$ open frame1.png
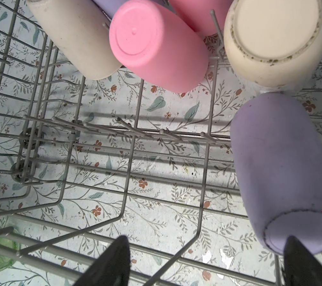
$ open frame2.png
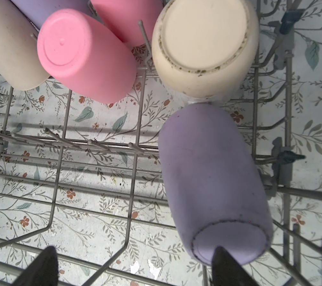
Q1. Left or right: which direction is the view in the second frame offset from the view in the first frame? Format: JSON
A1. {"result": "right"}

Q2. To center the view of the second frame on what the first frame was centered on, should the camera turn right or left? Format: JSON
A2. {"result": "left"}

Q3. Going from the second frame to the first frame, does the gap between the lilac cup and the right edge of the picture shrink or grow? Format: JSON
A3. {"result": "shrink"}

